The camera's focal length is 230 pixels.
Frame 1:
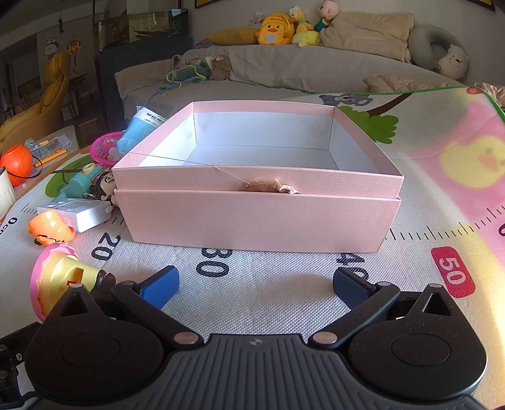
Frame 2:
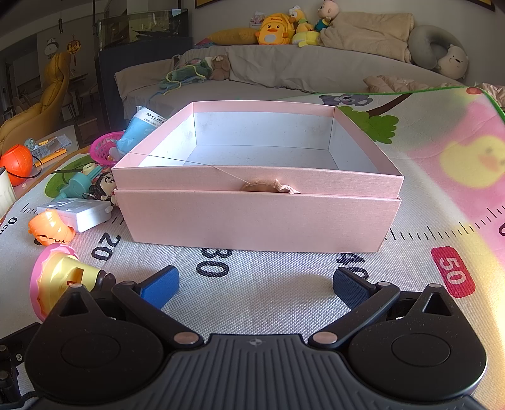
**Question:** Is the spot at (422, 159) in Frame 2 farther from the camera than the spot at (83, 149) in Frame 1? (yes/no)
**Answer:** No.

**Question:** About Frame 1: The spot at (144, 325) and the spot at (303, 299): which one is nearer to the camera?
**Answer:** The spot at (144, 325).

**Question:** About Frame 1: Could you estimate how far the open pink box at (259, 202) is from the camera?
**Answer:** 14.1 cm.

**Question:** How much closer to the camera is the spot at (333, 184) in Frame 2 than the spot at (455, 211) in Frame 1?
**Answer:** 6.7 cm.

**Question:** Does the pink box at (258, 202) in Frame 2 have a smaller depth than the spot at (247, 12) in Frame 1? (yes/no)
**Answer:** Yes.

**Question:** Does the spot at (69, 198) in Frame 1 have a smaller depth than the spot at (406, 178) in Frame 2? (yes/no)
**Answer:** Yes.

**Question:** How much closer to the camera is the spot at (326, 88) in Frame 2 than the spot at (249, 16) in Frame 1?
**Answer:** 32.7 cm.

